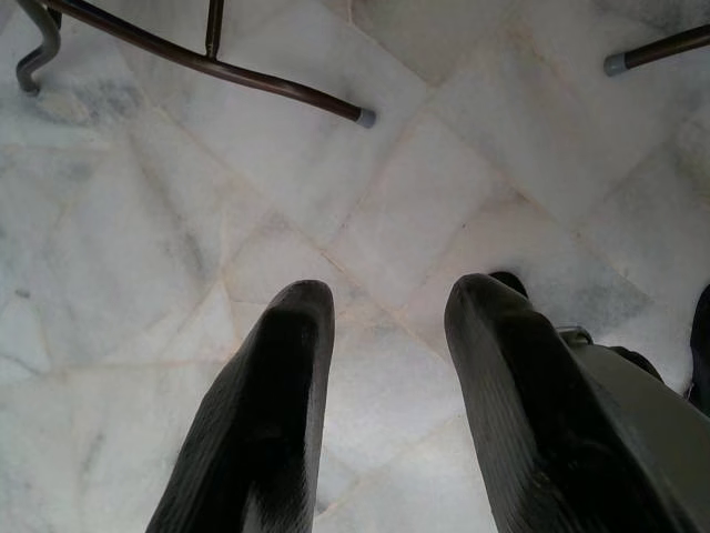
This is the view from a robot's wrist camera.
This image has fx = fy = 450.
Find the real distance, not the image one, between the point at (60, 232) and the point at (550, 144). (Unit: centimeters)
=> 84.6 cm
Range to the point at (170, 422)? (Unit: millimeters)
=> 769 mm
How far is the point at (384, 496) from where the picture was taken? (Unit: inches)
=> 26.9 in
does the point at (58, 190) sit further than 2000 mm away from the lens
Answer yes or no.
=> No
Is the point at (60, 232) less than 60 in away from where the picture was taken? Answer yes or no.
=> Yes
